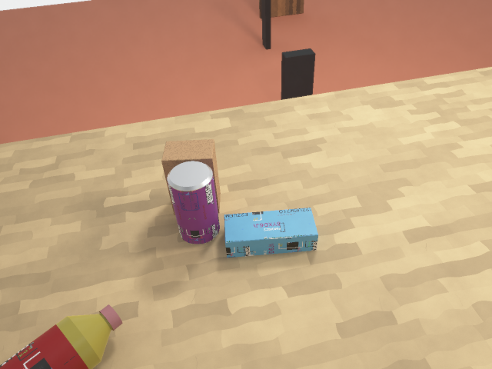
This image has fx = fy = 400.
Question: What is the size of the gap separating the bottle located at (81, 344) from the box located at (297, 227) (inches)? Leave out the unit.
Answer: 6.9

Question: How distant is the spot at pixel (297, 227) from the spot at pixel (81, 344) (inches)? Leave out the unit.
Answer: 12.7

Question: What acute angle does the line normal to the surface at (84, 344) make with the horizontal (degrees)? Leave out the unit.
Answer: 45

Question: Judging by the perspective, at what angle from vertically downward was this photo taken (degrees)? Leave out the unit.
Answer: 49

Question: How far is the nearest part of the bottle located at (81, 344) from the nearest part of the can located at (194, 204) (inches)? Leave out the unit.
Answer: 6.1

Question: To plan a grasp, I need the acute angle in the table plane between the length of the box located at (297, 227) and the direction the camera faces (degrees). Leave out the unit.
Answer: 88

